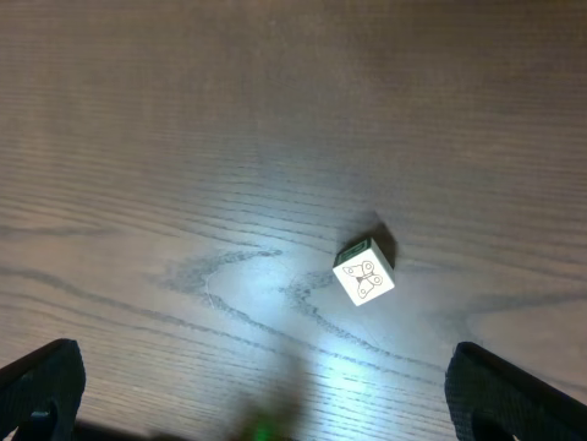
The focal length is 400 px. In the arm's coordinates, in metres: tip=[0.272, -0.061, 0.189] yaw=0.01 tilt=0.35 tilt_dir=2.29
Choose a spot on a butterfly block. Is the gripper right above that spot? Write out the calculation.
Butterfly block: pixel (362, 268)
Going straight down, the gripper lands at: (324, 216)
Offset right in the picture ≈ 0.028 m
Offset up in the picture ≈ -0.027 m
Picture right, in the arm's axes = (cos(yaw), sin(yaw)) = (cos(0.01), sin(0.01)) = (1.000, 0.010)
Picture up, in the arm's axes = (-sin(yaw), cos(yaw)) = (-0.010, 1.000)
Move = offset right · picture right + offset up · picture up = 0.028 · (1.000, 0.010) + (-0.027) · (-0.010, 1.000) = (0.028, -0.027) m
New position = tip + move = (0.272, -0.061) + (0.028, -0.027) = (0.300, -0.088) m
Length of the move = √(0.028² + (-0.027)²) = 0.039 m
Lined up (within 0.02 m)? 0.039 ≥ 0.02, so no
